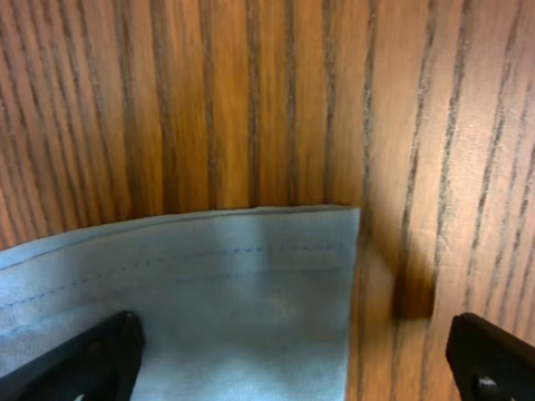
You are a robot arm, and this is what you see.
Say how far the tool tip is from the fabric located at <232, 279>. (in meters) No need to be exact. 0.02 m
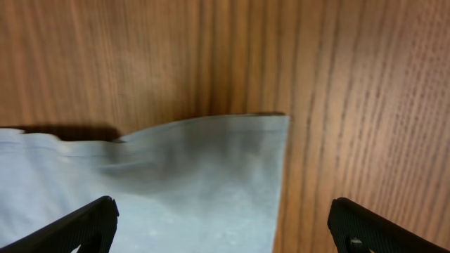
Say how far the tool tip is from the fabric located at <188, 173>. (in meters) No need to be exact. 0.06 m
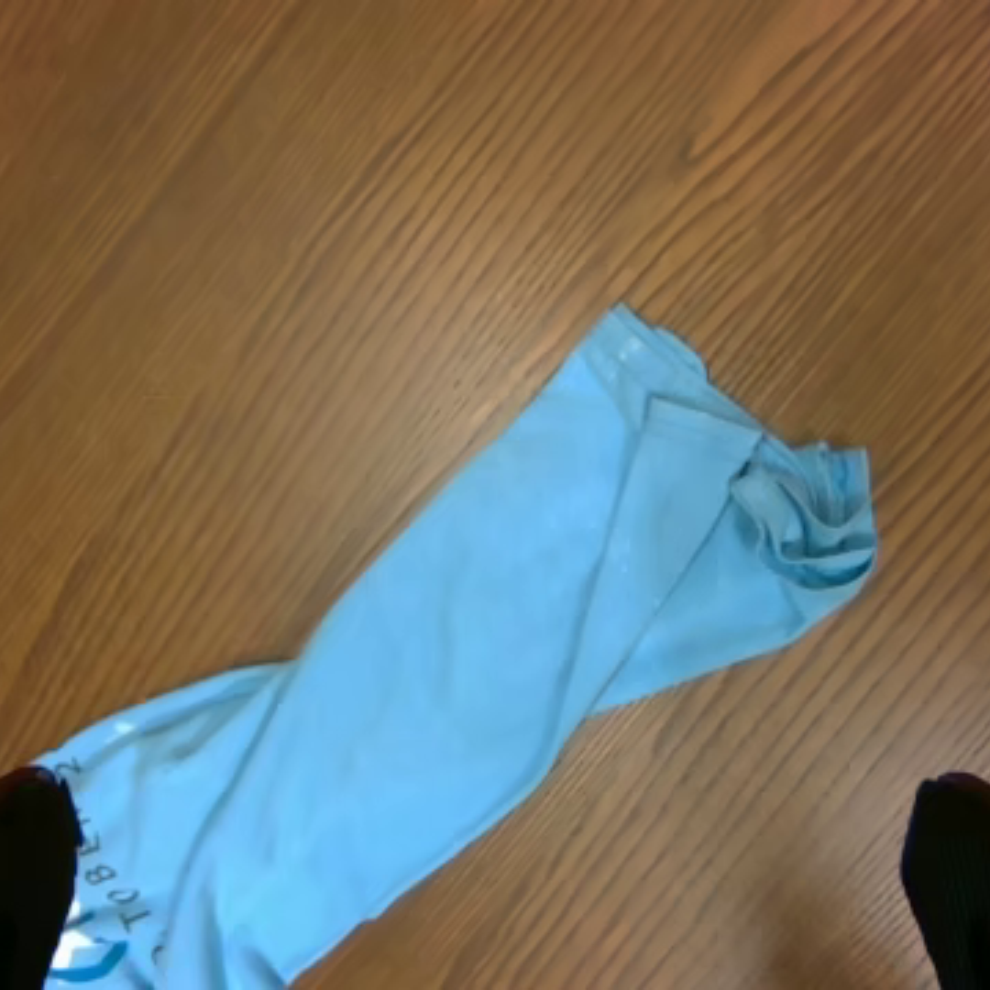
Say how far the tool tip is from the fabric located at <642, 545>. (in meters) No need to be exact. 0.32 m
